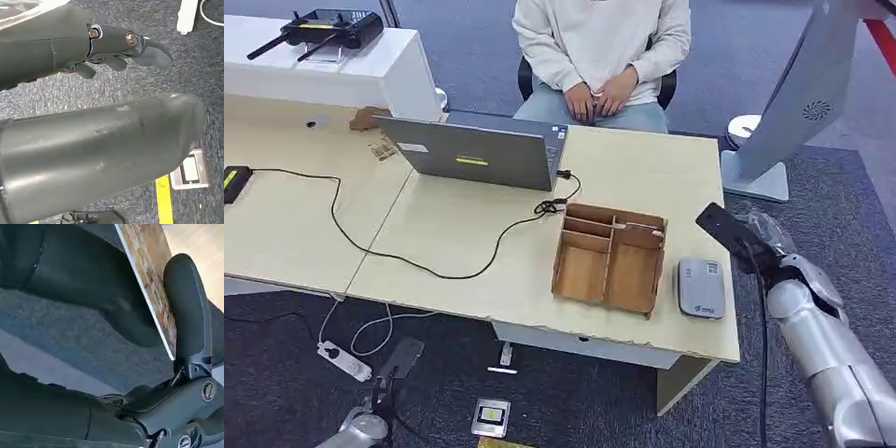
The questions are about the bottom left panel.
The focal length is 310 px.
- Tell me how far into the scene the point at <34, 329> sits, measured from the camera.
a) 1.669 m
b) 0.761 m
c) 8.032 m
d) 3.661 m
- a) 1.669 m
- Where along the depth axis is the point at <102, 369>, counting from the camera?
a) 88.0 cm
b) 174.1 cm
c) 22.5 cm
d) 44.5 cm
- b) 174.1 cm
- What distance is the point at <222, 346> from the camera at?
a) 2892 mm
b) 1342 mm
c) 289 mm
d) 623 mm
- b) 1342 mm
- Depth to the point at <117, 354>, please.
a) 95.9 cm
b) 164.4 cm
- b) 164.4 cm
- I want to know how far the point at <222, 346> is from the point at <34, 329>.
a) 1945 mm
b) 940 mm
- b) 940 mm
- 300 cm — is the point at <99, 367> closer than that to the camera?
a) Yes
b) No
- a) Yes
